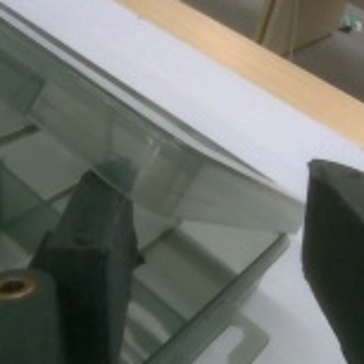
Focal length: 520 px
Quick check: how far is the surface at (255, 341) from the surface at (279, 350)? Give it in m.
0.049 meters
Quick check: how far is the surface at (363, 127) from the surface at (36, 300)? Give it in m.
0.372 meters
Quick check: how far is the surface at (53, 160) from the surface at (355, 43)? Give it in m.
2.093 meters
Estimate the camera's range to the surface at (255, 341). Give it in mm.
168 millimeters
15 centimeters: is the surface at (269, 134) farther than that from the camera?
yes
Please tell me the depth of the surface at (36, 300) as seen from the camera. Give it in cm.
6.4 centimeters
